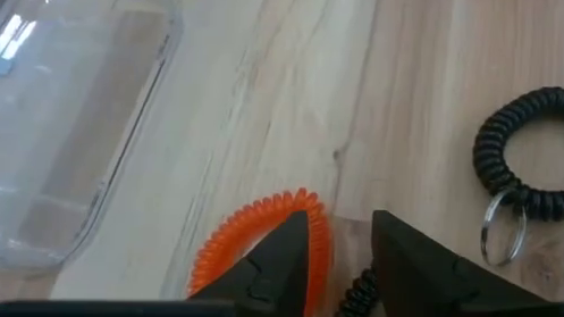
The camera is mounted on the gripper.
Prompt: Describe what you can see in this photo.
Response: A clear plastic container and several spiral coils, one orange and the others black, are on a light wooden surface. A metal ring is attached to the black coil on the right. Two dark gripper fingers reach in from the bottom edge.

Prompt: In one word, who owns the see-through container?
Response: Unknown

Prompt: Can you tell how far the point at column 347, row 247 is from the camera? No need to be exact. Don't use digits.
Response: Thirteen centimetres.

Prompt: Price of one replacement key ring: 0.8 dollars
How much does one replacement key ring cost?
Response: One replacement key ring costs 0.8 dollars.

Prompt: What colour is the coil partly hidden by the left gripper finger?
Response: The coil is orange.

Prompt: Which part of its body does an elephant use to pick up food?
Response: An elephant uses its trunk to pick up food.

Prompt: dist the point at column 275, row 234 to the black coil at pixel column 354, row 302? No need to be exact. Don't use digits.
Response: Five centimetres.

